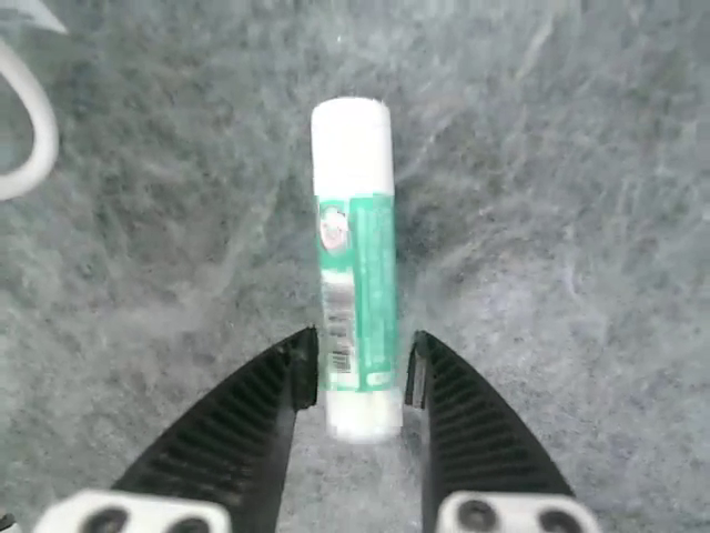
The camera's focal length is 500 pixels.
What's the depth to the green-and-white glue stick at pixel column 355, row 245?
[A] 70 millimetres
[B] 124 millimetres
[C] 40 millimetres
B
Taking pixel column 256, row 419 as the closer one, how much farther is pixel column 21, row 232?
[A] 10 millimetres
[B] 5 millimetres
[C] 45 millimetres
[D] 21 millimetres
C
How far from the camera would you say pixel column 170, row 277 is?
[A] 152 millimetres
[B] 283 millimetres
A
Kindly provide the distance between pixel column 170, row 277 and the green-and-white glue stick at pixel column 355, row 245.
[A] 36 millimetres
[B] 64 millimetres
B
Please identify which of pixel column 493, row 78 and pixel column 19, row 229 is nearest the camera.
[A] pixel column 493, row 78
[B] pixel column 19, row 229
A
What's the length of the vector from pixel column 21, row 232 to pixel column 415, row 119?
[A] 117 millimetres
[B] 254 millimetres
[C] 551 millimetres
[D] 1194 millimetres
A
